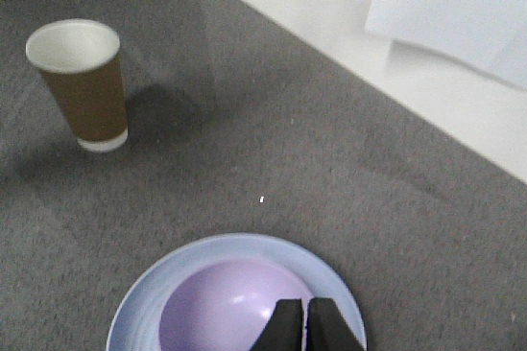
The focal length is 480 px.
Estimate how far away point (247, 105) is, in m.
0.666
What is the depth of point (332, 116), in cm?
67.1
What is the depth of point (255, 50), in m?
0.749
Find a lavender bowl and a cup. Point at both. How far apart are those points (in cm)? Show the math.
Lavender bowl: at (216, 314), depth ≈ 45.0 cm
Cup: at (73, 52), depth ≈ 54.3 cm
Difference across the image ≈ 33.0 cm
Depth difference = 54.3 − 45.0 = 9.3 cm
Total distance = √(difference across the image² + depth difference²) = √(33.0² + 9.3²) = 34.3 cm
